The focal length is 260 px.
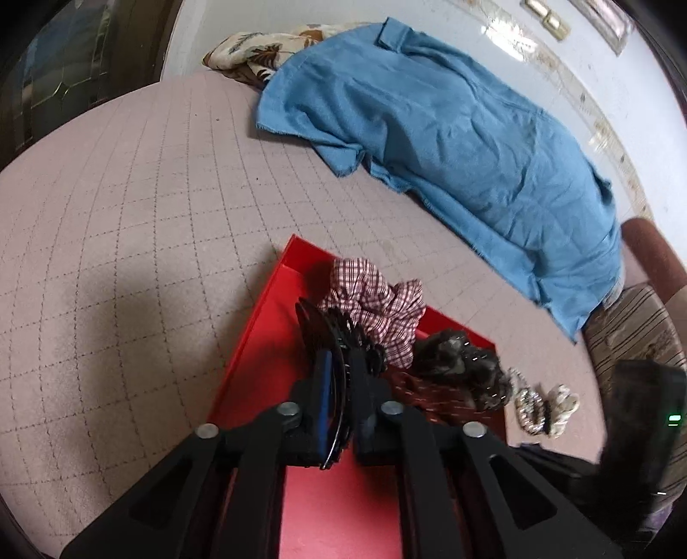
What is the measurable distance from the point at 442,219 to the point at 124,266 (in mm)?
467

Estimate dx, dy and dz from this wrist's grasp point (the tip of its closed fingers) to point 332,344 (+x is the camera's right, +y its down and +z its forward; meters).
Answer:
(-0.005, -0.003, 0.020)

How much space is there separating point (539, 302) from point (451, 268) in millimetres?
318

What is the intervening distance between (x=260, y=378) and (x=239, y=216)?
0.153 meters

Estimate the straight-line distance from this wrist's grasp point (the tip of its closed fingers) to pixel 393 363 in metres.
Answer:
0.068

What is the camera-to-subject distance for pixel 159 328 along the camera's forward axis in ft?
0.463

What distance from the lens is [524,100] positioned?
1.525 feet

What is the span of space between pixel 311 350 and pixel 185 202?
180 millimetres

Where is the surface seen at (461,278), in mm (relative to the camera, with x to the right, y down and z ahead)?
(177, -14, 359)

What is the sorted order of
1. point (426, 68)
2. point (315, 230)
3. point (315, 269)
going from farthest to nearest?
point (426, 68), point (315, 230), point (315, 269)

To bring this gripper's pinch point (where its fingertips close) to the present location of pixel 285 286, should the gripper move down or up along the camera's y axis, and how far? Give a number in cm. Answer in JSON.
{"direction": "up", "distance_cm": 3.6}

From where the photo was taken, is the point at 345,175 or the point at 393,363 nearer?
the point at 393,363

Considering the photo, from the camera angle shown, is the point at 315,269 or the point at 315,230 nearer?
the point at 315,269

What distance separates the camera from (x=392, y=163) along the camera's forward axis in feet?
1.408

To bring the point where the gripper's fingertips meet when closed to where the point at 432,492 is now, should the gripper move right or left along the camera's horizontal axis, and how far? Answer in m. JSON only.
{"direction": "right", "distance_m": 0.021}

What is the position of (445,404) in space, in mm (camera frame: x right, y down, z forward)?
(72, 80, 160)

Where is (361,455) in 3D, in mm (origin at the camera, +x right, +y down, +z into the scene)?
(6, 48, 65)

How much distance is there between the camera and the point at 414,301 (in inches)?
7.89

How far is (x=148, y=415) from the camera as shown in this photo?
0.355ft

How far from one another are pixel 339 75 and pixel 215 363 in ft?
1.541

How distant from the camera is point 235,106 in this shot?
351mm

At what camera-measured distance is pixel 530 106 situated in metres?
0.457

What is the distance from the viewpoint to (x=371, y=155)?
0.415 m

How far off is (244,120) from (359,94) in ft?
0.635

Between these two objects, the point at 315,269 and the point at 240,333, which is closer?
the point at 240,333

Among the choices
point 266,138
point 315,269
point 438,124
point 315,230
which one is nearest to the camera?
point 315,269

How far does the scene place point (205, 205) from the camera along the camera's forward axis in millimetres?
218
